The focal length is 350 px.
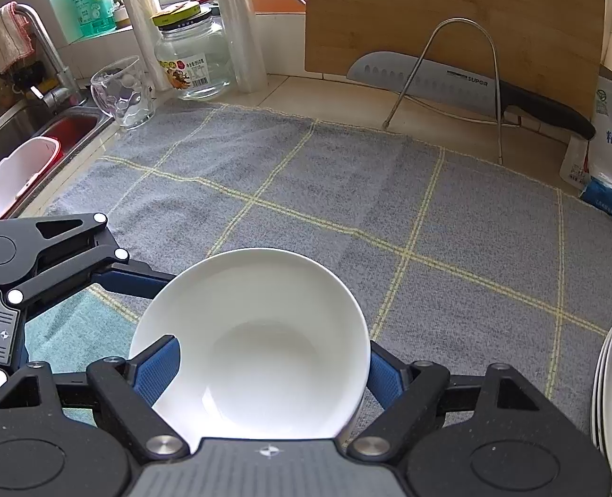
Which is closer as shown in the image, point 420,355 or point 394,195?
point 420,355

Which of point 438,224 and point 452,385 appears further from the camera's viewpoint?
point 438,224

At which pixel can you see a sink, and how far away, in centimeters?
(7, 146), 71.2 centimeters

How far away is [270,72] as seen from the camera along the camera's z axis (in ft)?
1.697

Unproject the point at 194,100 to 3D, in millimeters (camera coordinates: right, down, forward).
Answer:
(-164, -227, 483)

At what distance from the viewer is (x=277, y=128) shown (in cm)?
40.2

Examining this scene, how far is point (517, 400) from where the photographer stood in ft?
0.242

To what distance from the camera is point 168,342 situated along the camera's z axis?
0.121 metres

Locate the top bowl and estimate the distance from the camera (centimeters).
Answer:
[253,344], 16.6 centimeters

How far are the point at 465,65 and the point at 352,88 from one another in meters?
0.189

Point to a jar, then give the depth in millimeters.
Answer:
(191, 56), 423 millimeters

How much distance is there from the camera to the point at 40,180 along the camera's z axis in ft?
1.340

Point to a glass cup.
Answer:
[123, 91]

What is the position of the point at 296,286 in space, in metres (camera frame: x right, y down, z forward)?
(-0.004, 0.018, 0.162)

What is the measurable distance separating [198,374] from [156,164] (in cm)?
31.5

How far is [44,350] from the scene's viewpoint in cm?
24.4

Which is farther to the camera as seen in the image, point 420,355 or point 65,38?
point 65,38

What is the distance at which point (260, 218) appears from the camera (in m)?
0.324

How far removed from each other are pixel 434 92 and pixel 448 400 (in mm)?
359

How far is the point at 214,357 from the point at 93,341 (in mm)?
164

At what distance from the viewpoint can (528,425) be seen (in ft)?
0.182
